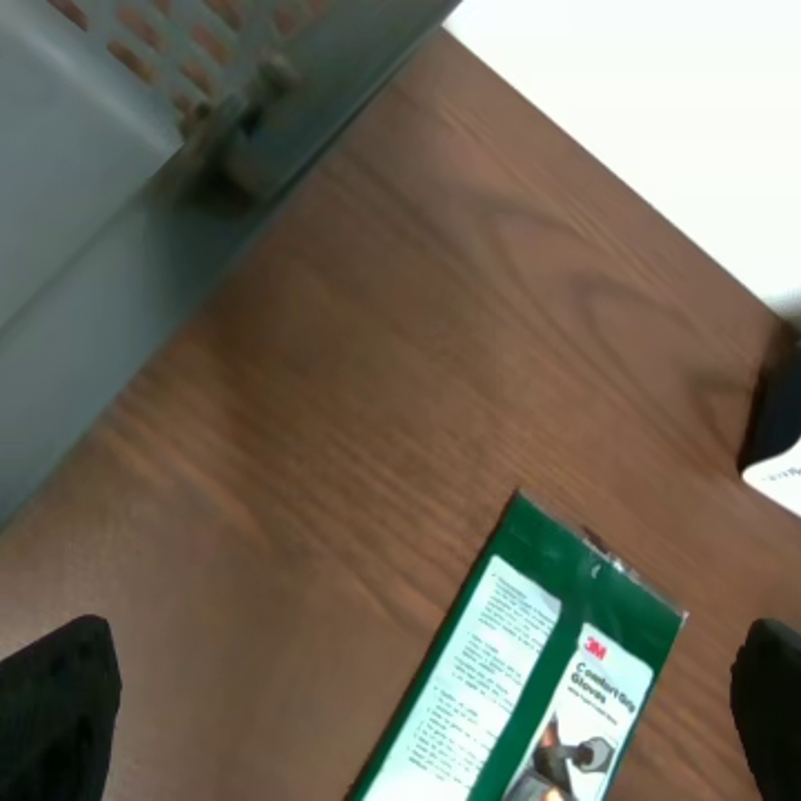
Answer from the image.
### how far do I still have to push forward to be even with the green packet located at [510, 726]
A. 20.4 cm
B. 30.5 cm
A

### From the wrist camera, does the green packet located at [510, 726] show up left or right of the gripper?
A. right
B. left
A

